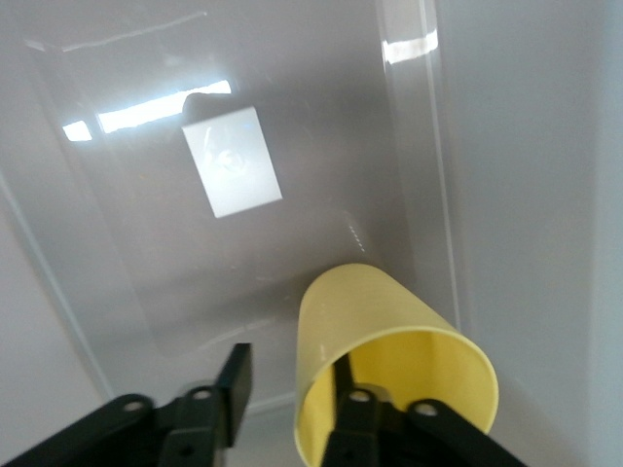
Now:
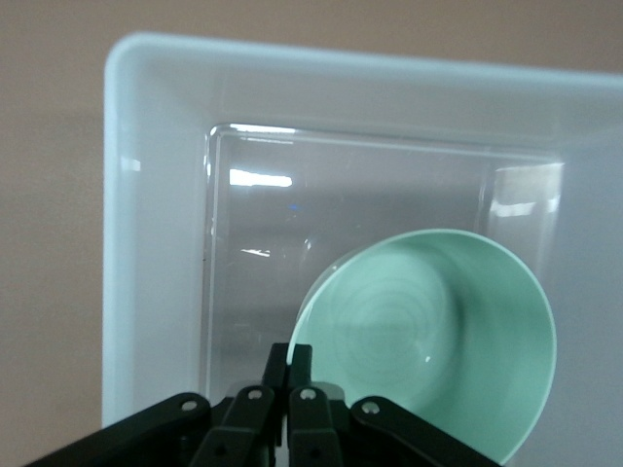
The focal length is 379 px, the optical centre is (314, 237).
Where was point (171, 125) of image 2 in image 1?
out of view
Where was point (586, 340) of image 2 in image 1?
[503, 35]
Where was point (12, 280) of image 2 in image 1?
out of view
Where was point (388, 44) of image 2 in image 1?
out of view
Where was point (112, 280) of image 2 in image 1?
out of view
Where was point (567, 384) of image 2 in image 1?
[491, 106]
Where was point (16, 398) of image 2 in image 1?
out of view
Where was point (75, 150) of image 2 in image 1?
out of view
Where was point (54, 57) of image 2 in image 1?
out of view
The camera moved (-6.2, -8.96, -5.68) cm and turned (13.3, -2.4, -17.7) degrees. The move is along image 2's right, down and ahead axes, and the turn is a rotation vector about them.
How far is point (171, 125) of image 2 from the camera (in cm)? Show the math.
Same point in image 1: out of view, so can't triangulate
Depth by eye: about 17.8 cm
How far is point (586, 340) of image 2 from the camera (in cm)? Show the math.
Same point in image 1: (503, 35)
Lens distortion: small
With the camera's turn undone = (503, 35) rotated by (-13.3, 2.4, 17.7) degrees = (546, 196)
Shift in y = 196 - 340 = -144 px
Pixels from centre = 196 - 237 = -41 px
Depth = (focal length * move down - pixels from centre * move ahead) / shift = (379 * (-8.96) - (-41) * (-5.68)) / (-144) = (-3395.84 - 232.88) / (-144) = -3628.72 / (-144) = 25.2 cm
